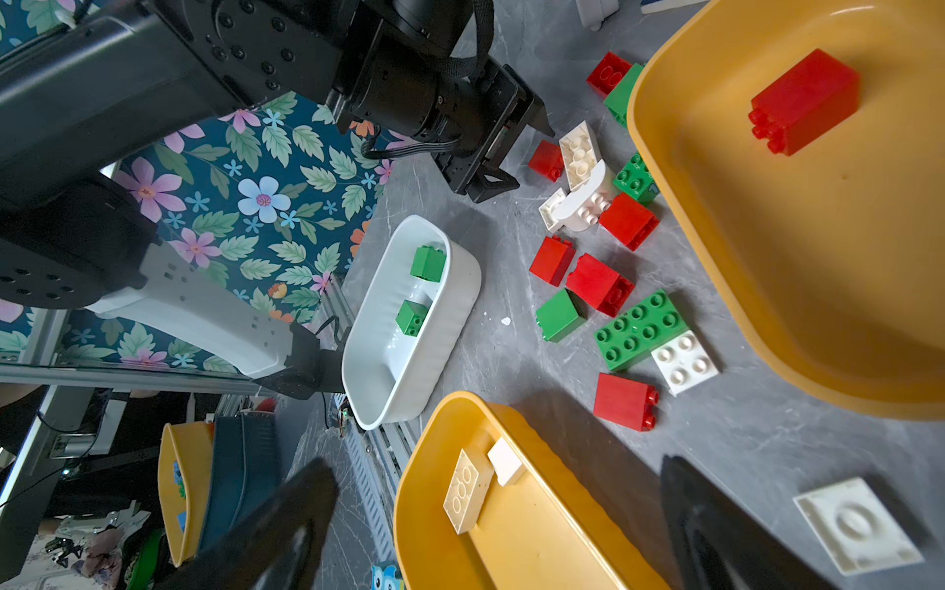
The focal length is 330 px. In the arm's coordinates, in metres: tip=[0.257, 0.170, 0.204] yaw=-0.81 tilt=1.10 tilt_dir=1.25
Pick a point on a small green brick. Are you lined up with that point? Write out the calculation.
Small green brick: at (428, 259)
Where the gripper would land if lowered vertically: (684, 458)
Gap right in the picture ≈ -0.258 m
Gap up in the picture ≈ 0.231 m
Picture right, in the arm's axes = (cos(yaw), sin(yaw)) = (cos(-0.81), sin(-0.81)) = (0.689, -0.724)
Picture up, in the arm's axes = (-sin(yaw), cos(yaw)) = (0.724, 0.689)
Move = gap right * picture right + gap up * picture up = -0.258 * (0.689, -0.724) + 0.231 * (0.724, 0.689) = (-0.011, 0.346) m
Goal = tip + move = (0.257, 0.170) + (-0.011, 0.346) = (0.246, 0.516) m
Distance to move = sqrt((-0.011)^2 + 0.346^2) = 0.346 m
Lined up (within 0.02 m)? 0.346 >= 0.02, so no
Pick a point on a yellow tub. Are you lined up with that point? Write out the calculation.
Yellow tub: at (543, 539)
Where the gripper would land if lowered vertically: (684, 458)
Gap right in the picture ≈ -0.121 m
Gap up in the picture ≈ -0.057 m
Picture right, in the arm's axes = (cos(yaw), sin(yaw)) = (cos(-0.81), sin(-0.81)) = (0.689, -0.724)
Picture up, in the arm's axes = (-sin(yaw), cos(yaw)) = (0.724, 0.689)
Move = gap right * picture right + gap up * picture up = -0.121 * (0.689, -0.724) + (-0.057) * (0.724, 0.689) = (-0.125, 0.048) m
Goal = tip + move = (0.257, 0.170) + (-0.125, 0.048) = (0.132, 0.218) m
Distance to move = sqrt((-0.125)^2 + 0.048^2) = 0.134 m
Lined up (within 0.02 m)? 0.134 >= 0.02, so no
